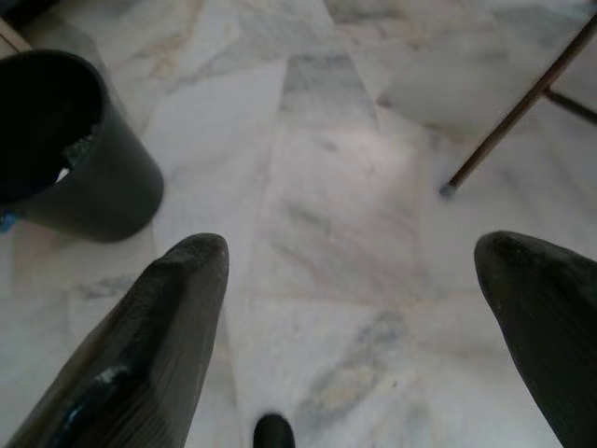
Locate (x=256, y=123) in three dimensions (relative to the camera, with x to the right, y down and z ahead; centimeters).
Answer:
(-8.7, -21.5, 84.5)

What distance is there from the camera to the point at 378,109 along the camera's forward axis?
0.837 metres

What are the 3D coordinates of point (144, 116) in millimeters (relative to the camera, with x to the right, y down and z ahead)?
(-348, -239, 871)

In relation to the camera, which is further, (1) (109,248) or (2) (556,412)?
(1) (109,248)

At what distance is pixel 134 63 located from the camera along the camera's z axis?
0.899m

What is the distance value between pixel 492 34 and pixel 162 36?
77.0 centimetres

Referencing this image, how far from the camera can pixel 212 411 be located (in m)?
0.668

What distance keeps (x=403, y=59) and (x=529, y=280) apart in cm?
89.9

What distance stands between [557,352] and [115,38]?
3.536 ft

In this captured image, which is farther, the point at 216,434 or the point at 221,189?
the point at 221,189

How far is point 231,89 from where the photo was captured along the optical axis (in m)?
0.873

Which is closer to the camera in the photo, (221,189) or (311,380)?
(311,380)

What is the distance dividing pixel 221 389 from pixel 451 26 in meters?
0.921

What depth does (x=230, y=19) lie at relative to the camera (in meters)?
0.913

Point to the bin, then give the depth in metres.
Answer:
(69,148), 0.820 metres

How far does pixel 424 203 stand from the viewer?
2.490 feet

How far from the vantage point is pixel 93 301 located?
79.2 cm

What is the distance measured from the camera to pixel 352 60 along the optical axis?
870mm
